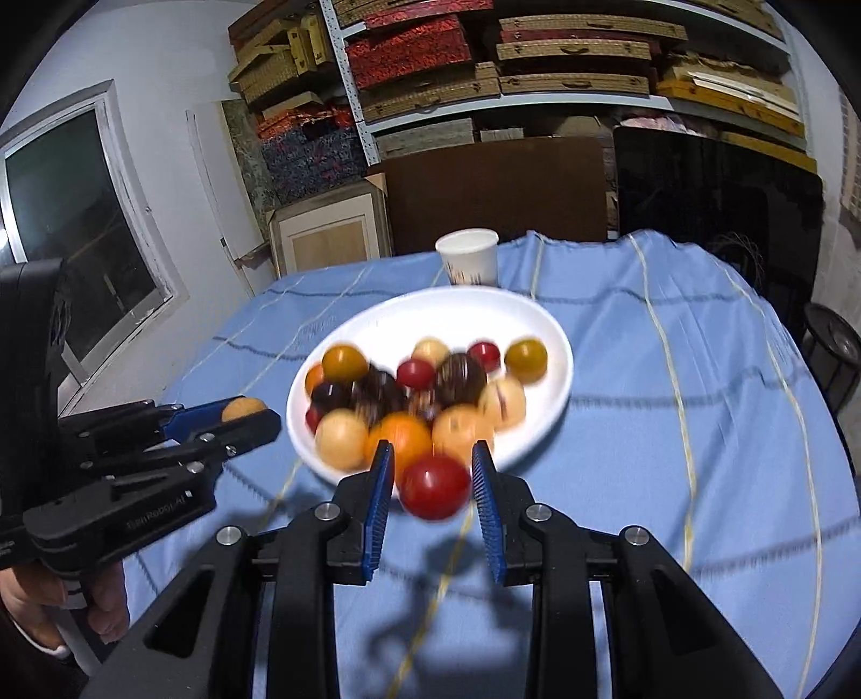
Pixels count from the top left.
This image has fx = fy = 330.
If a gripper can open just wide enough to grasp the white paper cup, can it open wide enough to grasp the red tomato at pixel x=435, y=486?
yes
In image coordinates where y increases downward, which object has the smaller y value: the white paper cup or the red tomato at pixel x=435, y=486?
the white paper cup
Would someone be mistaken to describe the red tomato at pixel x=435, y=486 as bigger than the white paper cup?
yes
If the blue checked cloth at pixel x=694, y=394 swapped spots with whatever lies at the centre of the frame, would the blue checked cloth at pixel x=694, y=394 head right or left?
left
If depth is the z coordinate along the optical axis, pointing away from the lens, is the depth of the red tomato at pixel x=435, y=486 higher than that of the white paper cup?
no
